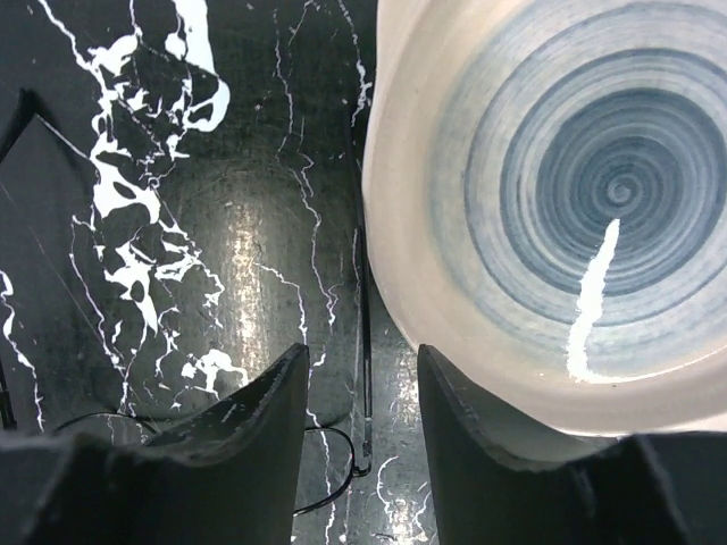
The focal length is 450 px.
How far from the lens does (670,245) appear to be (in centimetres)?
16.2

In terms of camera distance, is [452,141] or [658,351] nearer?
[452,141]

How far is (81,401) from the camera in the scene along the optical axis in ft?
0.699

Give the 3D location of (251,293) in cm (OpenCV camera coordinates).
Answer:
(-4.9, 0.7, 18.9)

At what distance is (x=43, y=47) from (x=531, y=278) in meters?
0.199

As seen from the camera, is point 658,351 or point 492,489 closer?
point 492,489

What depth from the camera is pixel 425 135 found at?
0.485ft

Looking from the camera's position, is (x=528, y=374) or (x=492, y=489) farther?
(x=528, y=374)

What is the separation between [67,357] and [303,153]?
0.147 m

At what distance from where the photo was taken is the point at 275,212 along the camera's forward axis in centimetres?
17.7

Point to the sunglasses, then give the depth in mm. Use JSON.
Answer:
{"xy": [366, 298], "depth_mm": 188}

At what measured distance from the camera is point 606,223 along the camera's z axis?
0.528 feet

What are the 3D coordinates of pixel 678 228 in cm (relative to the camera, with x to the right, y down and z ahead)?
(11.3, -1.8, 16.0)

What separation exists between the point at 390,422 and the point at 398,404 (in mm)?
11

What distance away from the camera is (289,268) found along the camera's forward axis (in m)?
0.185

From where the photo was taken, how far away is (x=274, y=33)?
0.155m

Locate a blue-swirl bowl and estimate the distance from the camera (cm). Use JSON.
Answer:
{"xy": [545, 204], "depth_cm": 16.0}

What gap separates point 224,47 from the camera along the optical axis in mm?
158

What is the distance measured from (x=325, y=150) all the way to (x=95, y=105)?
8.8 cm
